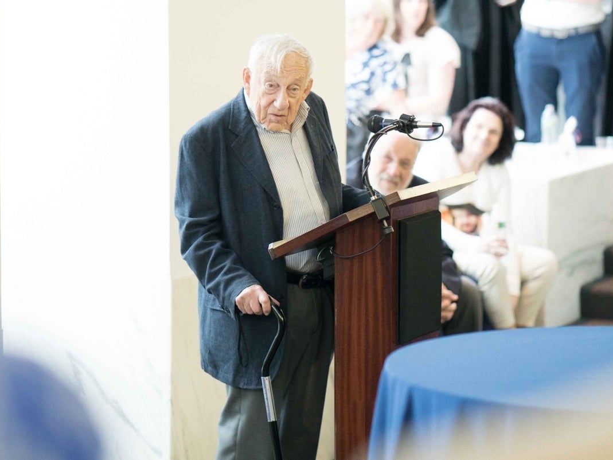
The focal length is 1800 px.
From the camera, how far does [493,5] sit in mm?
9481

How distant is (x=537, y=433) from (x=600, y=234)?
6.22m

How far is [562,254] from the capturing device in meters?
9.56

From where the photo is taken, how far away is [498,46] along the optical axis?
31.4 feet

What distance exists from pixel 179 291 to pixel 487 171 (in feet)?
11.3

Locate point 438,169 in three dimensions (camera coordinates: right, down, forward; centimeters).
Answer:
(69, -32, 947)

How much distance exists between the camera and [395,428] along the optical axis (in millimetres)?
3882

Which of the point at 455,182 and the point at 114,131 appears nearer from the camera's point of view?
the point at 455,182

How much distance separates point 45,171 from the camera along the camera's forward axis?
7.17 meters

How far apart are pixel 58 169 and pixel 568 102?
3.41 m

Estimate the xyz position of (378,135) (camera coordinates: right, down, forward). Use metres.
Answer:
(0.19, -0.25, 4.71)

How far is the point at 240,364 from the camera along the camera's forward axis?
15.6 feet

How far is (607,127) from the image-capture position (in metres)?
9.32

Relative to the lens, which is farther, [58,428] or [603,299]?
[603,299]

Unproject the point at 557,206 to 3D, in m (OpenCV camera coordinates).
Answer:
(1.32, -0.12, 9.50)

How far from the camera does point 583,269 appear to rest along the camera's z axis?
31.7ft

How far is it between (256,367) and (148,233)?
6.09 feet

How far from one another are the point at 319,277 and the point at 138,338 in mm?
1943

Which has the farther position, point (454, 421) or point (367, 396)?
point (367, 396)

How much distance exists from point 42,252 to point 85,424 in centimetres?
574

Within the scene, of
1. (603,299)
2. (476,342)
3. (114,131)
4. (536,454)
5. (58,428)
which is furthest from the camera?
(603,299)

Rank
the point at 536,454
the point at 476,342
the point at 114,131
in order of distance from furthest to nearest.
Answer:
the point at 114,131 → the point at 476,342 → the point at 536,454

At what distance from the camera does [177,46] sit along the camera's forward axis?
626 centimetres
